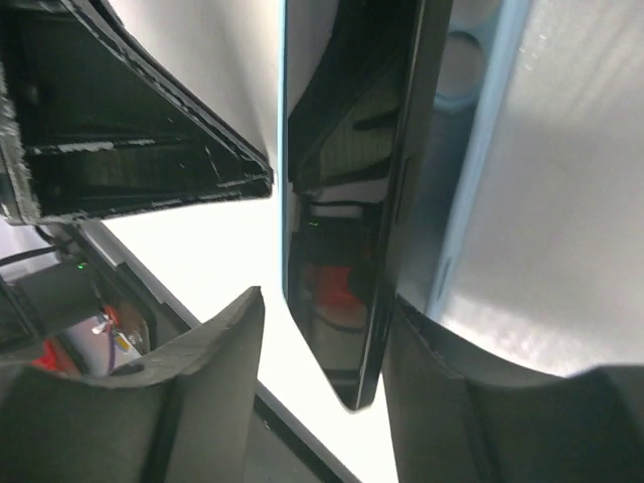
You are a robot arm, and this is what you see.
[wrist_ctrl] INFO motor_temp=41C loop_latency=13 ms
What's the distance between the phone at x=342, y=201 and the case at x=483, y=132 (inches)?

The phone at x=342, y=201 and the case at x=483, y=132 are 2.0 in apart.

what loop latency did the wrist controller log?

The logged loop latency is 13 ms.

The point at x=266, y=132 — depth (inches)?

Measured from the camera, the point at x=266, y=132 is 6.7 in away.

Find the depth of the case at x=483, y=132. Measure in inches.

The case at x=483, y=132 lies at roughly 4.4 in from the camera.

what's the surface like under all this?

It's a plain, pale white or light grey surface.

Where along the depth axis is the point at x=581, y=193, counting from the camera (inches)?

In camera coordinates, the point at x=581, y=193 has a depth of 4.1 in.

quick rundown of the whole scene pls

A glossy dark phone sits between two dark gripper fingers at the bottom of the view, with a pale blue case against it. A worn black angular part comes in from the upper left. Some cables and red parts are visible at the lower left, beyond the pale surface.

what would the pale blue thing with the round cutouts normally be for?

It looks like a phone case, which protects a phone from knocks and scratches.

